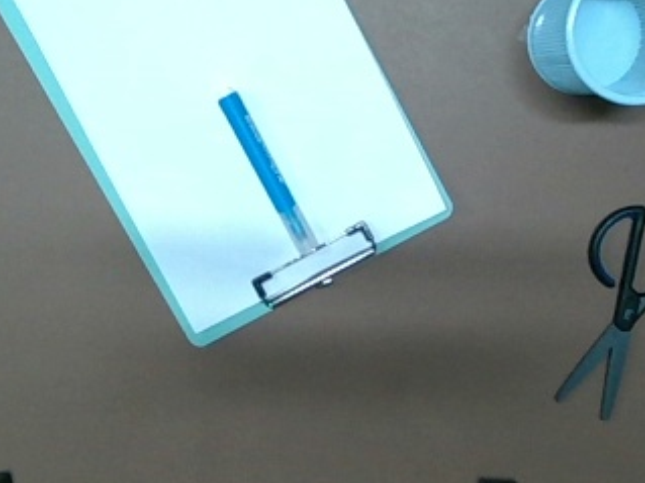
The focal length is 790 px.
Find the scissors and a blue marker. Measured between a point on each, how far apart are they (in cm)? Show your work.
Scissors: pixel (633, 302), depth: about 57.7 cm
Blue marker: pixel (239, 118), depth: about 55.9 cm
Gap in the image plane: about 31.9 cm
Depth gap = 57.7 - 55.9 = 1.8 cm
Total distance = sqrt(gap in the image plane^2 + depth gap^2) = sqrt(31.9^2 + 1.8^2) = 32.0 cm
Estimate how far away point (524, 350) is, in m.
0.59
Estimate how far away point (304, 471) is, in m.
0.60
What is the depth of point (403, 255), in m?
0.58
